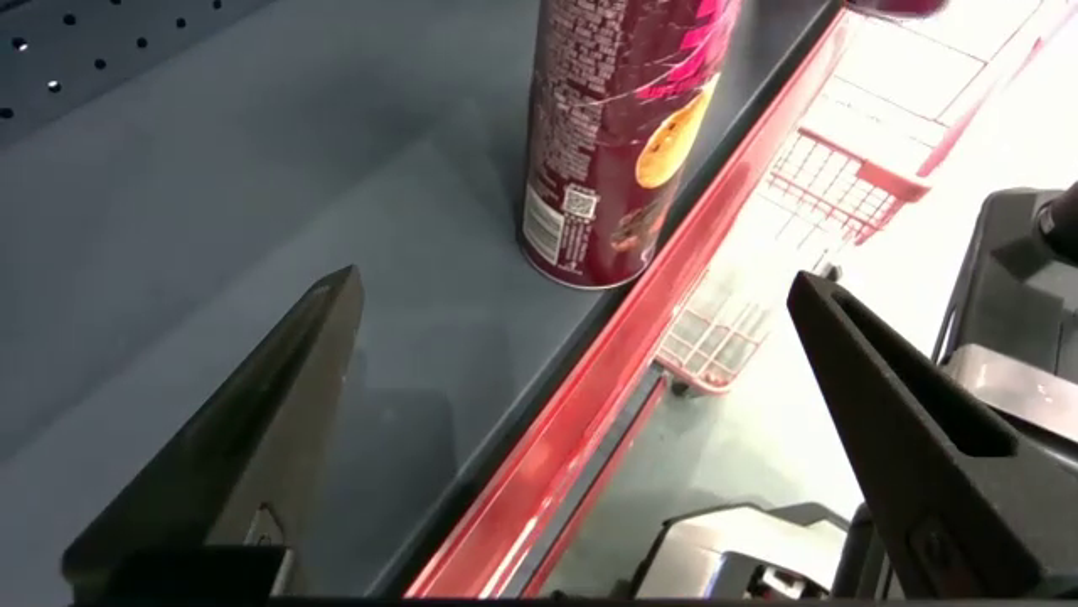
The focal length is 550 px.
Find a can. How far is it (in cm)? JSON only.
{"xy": [630, 53], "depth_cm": 16.6}
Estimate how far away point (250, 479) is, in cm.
7.5
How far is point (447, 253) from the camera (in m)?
0.256
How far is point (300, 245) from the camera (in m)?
0.255
